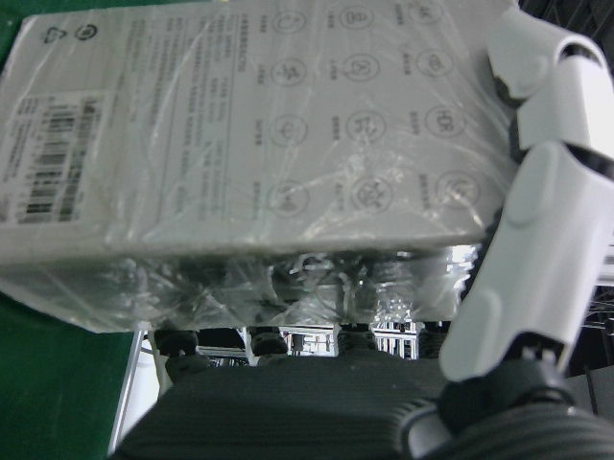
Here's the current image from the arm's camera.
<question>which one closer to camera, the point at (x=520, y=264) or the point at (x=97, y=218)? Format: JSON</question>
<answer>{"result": "point at (x=520, y=264)"}</answer>
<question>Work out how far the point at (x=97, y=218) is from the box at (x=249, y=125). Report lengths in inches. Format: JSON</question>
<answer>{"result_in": 1.7}</answer>
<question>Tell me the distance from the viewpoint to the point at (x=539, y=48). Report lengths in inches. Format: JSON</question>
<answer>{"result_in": 3.8}</answer>
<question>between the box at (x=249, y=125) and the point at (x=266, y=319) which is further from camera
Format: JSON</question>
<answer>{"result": "point at (x=266, y=319)"}</answer>
